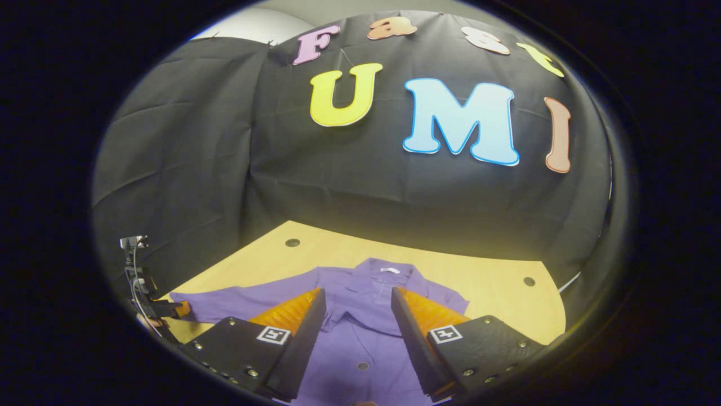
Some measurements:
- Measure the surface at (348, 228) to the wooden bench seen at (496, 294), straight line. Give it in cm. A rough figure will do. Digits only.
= 56
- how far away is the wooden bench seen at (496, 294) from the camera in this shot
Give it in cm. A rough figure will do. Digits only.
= 33
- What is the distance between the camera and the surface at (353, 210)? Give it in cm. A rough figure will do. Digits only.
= 64
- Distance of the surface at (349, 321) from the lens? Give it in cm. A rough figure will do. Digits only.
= 30
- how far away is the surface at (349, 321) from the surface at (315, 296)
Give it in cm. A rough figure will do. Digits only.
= 25
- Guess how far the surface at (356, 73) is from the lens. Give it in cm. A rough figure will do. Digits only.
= 48
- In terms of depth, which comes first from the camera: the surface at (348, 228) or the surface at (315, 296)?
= surface at (315, 296)
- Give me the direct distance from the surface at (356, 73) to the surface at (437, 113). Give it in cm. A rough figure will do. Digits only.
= 35
